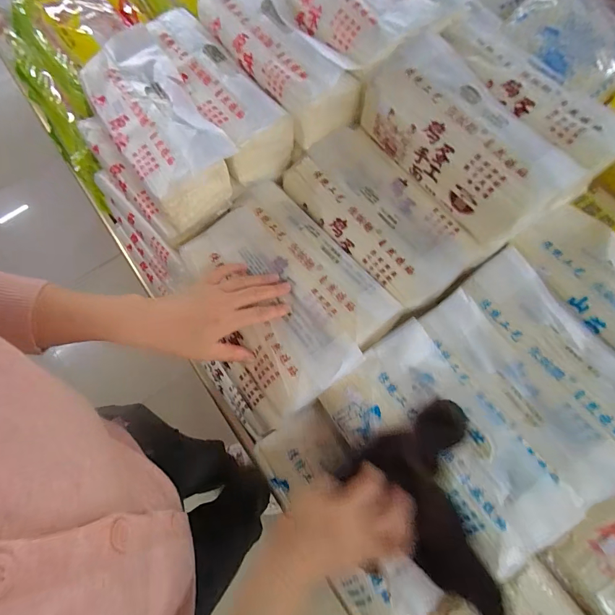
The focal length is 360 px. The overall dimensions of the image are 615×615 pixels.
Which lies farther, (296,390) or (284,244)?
(284,244)

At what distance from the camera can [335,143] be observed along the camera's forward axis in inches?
19.57

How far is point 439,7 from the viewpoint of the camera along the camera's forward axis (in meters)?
0.44

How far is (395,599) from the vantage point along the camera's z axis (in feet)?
1.27

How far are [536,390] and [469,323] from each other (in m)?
0.10

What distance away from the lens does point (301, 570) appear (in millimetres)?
337

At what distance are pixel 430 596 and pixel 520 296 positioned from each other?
1.098 feet

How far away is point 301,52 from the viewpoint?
435 millimetres

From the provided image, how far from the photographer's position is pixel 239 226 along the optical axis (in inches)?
17.93

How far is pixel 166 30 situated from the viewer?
1.594 ft

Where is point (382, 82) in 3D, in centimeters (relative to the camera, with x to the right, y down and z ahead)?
(8.8, -26.6, 43.4)

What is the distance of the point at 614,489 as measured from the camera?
1.163 ft

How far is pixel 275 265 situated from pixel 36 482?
1.036ft

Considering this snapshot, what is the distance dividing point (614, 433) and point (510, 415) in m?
0.09

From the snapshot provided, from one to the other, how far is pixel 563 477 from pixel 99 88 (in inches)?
27.51

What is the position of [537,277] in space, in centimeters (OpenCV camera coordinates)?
(25.7, -3.3, 40.9)

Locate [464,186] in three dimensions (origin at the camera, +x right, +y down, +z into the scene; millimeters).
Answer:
(172, -132, 402)

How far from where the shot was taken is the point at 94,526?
0.605ft

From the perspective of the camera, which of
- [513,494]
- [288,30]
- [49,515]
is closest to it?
[49,515]

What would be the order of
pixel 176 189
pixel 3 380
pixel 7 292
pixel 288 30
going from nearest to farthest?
pixel 3 380, pixel 7 292, pixel 176 189, pixel 288 30

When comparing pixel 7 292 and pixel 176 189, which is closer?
pixel 7 292

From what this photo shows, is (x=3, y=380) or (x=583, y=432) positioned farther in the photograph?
(x=583, y=432)

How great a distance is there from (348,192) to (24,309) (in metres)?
0.37
